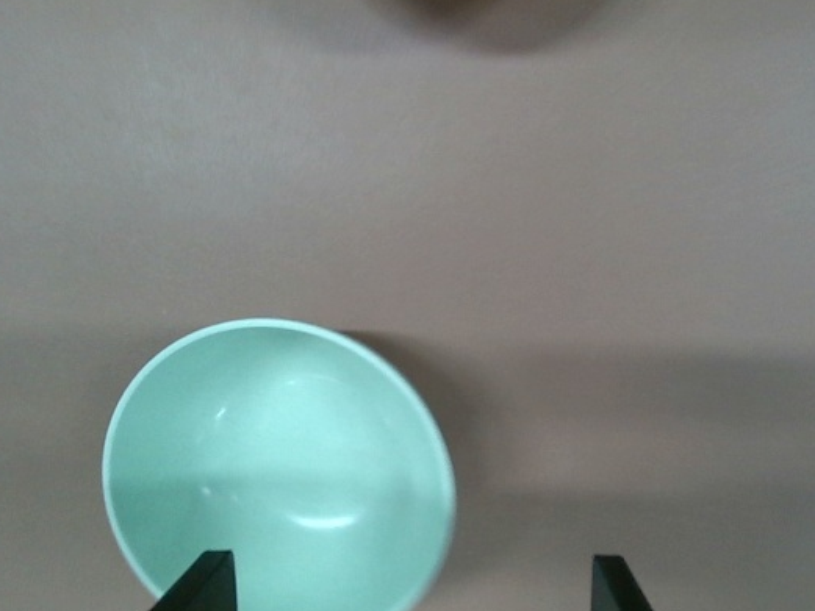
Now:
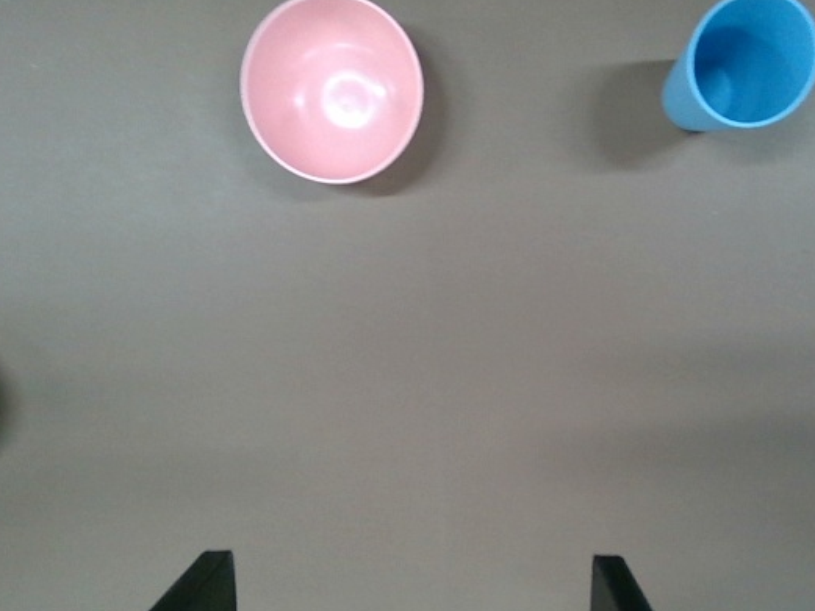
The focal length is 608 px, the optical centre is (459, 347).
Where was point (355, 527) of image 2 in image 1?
out of view
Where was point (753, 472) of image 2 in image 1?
out of view
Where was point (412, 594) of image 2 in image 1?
out of view
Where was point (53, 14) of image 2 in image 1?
out of view
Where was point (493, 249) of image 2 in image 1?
[720, 186]
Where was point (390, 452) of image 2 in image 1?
[457, 567]
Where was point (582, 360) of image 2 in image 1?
out of view
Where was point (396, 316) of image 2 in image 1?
[503, 305]
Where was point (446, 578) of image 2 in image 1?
out of view
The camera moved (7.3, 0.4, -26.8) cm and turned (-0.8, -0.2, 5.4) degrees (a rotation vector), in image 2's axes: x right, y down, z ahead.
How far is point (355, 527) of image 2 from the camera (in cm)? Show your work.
Same point in image 1: out of view, so can't triangulate
Depth ≈ 57.2 cm
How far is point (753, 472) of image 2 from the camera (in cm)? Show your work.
Same point in image 1: out of view, so can't triangulate
Depth ≈ 54.4 cm
